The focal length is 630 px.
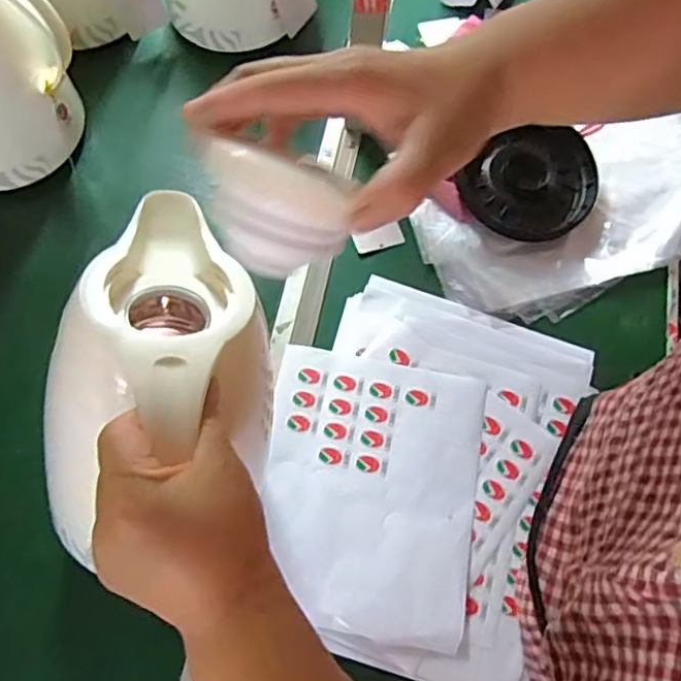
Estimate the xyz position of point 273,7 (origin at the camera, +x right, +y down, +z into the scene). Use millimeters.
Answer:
(-73, -360, 668)

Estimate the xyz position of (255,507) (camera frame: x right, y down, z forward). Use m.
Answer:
(-0.041, 0.079, 0.301)

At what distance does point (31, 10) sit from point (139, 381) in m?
0.380

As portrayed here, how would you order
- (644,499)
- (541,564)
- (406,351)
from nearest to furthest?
(644,499)
(541,564)
(406,351)

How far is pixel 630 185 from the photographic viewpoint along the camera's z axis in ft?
2.187

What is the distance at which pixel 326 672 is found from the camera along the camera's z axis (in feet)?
0.950

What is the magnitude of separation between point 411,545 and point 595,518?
0.617 feet

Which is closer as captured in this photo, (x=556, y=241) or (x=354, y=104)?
(x=354, y=104)

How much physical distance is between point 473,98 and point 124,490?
0.233 meters

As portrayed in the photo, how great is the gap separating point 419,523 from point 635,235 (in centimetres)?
35.7

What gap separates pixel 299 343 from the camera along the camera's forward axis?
0.590 metres

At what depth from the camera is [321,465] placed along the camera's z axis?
550 mm

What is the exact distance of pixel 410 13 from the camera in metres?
0.744

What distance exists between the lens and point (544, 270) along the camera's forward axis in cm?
62.7

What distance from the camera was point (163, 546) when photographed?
0.275m

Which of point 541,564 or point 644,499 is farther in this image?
point 541,564

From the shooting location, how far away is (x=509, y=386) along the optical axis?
58.6 centimetres

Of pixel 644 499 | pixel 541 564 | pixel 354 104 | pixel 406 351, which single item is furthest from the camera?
pixel 406 351

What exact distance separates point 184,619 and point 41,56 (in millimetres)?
528

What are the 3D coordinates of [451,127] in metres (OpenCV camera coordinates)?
(0.048, -0.093, 0.277)

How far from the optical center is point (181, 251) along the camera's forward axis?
0.396 meters

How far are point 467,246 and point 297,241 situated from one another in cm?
37.9

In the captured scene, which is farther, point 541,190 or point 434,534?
point 541,190
